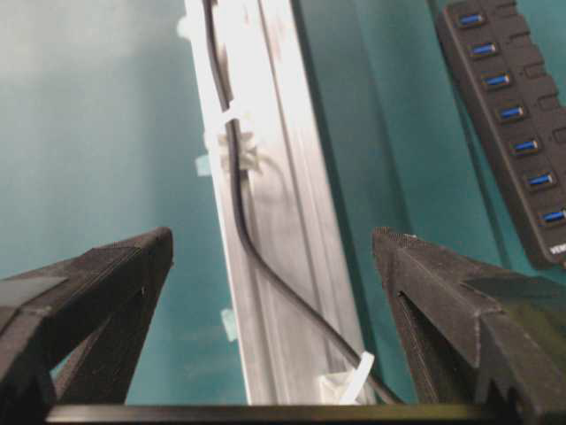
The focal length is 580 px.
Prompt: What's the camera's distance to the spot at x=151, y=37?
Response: 35.2cm

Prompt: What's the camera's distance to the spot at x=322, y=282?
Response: 28.7cm

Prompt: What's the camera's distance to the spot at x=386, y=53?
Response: 34.8cm

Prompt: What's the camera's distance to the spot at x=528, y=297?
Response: 9.5cm

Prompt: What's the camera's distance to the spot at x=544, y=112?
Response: 32.0cm

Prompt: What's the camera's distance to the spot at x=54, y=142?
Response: 33.4cm

